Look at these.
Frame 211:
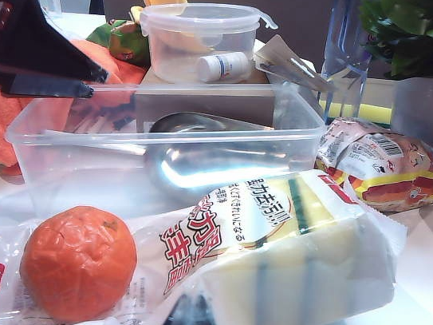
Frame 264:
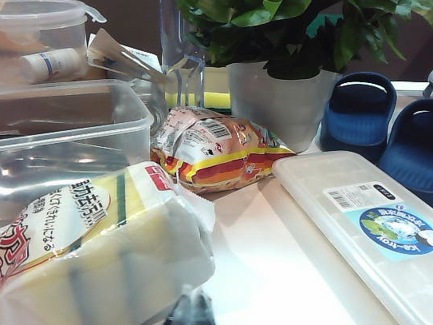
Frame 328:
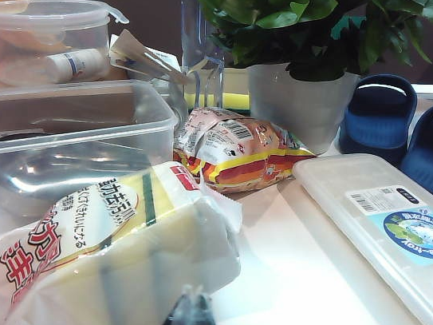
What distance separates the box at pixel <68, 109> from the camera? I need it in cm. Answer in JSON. {"value_cm": 42.9}
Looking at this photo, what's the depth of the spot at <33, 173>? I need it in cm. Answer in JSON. {"value_cm": 31.4}
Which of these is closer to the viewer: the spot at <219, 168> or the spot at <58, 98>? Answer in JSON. {"value": "spot at <219, 168>"}
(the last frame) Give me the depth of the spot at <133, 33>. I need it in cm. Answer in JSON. {"value_cm": 67.3}
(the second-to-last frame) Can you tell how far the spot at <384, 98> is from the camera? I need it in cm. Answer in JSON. {"value_cm": 58.2}
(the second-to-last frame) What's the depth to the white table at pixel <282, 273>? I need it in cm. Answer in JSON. {"value_cm": 30.3}
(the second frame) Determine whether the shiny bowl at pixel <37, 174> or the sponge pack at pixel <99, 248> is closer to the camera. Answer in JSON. {"value": "sponge pack"}
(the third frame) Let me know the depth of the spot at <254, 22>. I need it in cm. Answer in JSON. {"value_cm": 35.9}
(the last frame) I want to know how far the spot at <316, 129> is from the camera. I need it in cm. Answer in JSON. {"value_cm": 47.6}
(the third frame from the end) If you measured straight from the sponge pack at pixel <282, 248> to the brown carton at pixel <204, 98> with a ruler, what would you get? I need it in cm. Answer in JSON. {"value_cm": 27.0}
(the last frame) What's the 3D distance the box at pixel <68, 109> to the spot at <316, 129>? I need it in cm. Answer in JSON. {"value_cm": 30.9}
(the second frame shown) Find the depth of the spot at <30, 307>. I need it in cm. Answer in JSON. {"value_cm": 20.3}
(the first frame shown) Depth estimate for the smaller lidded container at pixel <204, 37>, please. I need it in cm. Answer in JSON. {"value_cm": 44.9}
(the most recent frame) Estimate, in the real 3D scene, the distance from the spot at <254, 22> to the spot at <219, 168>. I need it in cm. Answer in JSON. {"value_cm": 15.0}
